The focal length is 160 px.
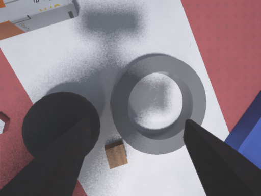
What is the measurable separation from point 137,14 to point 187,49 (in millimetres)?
75

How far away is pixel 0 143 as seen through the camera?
6.85 inches

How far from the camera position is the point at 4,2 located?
0.134 metres

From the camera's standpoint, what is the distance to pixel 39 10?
0.457 ft

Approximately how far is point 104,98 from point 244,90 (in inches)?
7.53

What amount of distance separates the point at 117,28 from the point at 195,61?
106 millimetres

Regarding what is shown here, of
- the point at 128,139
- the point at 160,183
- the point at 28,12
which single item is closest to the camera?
the point at 28,12

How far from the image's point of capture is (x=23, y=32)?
16.5 centimetres

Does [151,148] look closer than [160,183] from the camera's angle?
Yes

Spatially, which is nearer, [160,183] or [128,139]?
[128,139]

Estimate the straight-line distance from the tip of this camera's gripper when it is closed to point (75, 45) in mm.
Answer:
116

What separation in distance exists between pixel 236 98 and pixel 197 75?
0.283 feet

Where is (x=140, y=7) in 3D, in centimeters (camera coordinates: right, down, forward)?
(1.1, -10.4, 18.7)

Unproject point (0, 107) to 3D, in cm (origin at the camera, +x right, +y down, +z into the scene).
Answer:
(-13.7, 1.0, 17.1)

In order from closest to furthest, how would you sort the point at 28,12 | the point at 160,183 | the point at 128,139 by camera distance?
1. the point at 28,12
2. the point at 128,139
3. the point at 160,183

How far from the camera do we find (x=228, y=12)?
20.9 centimetres

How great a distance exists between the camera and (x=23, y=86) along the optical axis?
172mm

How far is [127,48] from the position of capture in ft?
0.619

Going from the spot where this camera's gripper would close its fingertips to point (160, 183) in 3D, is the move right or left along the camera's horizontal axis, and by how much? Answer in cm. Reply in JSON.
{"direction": "right", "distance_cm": 3.4}

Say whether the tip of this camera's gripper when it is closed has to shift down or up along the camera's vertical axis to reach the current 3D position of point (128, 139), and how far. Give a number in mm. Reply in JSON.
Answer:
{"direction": "down", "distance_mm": 21}

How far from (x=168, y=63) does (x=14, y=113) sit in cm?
17.4

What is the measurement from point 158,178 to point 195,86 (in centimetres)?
12.8

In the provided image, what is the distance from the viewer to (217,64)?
0.213 metres

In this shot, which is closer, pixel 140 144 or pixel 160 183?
pixel 140 144

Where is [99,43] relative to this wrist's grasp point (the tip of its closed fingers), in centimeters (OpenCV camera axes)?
(-4.0, -8.5, 5.5)

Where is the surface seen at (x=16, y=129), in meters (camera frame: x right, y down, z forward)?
(-0.124, 0.034, 0.175)

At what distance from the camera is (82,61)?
0.181m
